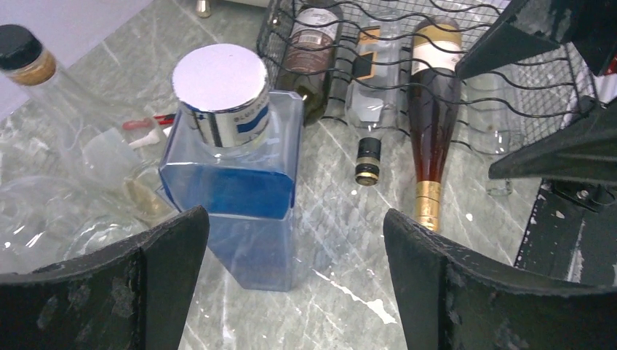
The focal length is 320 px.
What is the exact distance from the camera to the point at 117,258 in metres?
0.083

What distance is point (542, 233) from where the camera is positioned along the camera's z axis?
417mm

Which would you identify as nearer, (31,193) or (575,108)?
(31,193)

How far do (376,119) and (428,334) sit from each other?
331mm

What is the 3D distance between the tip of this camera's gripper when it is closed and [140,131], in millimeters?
213

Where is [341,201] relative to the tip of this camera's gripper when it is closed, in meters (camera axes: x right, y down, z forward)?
(0.052, 0.016, 0.275)

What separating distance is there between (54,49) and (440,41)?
0.564 meters

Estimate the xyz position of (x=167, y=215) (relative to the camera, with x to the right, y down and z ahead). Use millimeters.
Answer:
(-178, 49, 398)

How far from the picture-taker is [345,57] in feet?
1.707

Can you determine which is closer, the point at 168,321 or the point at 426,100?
the point at 168,321

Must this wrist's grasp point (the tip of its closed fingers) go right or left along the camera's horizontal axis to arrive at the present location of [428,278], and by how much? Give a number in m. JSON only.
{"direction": "right", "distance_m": 0.042}

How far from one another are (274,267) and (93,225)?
0.251 metres

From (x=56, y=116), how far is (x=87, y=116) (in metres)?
0.020

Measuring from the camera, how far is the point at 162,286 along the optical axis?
102 millimetres

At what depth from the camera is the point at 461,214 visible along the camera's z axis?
16.72 inches

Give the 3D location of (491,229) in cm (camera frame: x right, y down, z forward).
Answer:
(24.7, 7.0, 41.8)

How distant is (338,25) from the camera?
18.18 inches

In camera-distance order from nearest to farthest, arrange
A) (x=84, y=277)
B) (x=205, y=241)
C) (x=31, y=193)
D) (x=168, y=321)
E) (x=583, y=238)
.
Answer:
(x=84, y=277) → (x=168, y=321) → (x=205, y=241) → (x=31, y=193) → (x=583, y=238)

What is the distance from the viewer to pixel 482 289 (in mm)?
66

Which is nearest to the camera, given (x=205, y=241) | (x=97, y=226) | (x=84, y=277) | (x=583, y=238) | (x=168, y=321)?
(x=84, y=277)

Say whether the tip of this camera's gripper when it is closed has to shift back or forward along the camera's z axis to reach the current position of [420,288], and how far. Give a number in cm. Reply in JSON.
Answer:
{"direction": "back", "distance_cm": 4.9}

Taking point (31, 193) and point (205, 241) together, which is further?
point (31, 193)

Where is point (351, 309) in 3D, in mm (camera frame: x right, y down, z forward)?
(52, 157, 371)

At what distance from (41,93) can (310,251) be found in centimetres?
30.0

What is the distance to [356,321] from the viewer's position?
366mm

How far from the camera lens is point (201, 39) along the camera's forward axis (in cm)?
52.5

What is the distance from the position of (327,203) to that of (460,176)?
197 millimetres
